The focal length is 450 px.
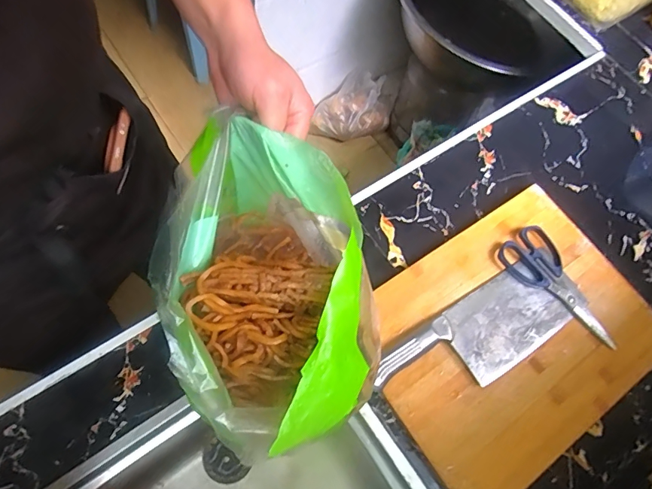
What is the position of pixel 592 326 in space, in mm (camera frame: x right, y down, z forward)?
(322, 99, 543)

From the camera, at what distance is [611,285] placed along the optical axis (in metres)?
0.563

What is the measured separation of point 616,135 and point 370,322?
533 mm

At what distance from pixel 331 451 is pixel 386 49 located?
1.168m

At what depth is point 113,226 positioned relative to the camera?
50.8 centimetres

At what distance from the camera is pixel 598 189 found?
0.634 metres

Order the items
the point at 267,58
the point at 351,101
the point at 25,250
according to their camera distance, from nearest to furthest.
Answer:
the point at 267,58
the point at 25,250
the point at 351,101

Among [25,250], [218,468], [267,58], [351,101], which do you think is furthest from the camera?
[351,101]

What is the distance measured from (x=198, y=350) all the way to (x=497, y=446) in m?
0.361

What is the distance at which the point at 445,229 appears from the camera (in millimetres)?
619

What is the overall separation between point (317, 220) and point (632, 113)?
22.32 inches

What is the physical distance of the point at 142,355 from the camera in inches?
20.55

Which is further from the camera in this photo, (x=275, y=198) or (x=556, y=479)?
(x=556, y=479)

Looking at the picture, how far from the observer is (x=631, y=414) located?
1.726 feet

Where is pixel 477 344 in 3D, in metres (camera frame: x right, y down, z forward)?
(0.180, 0.118, 0.532)

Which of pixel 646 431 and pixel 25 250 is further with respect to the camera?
pixel 646 431

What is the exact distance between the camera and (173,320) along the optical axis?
31.1 centimetres

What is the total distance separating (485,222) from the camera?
1.966 feet

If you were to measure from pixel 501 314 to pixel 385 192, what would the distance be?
226mm

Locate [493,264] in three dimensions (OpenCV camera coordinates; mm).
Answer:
(216, 26, 576)

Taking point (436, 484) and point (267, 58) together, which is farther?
point (436, 484)

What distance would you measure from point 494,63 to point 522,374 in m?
0.637

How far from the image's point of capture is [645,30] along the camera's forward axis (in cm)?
70.2
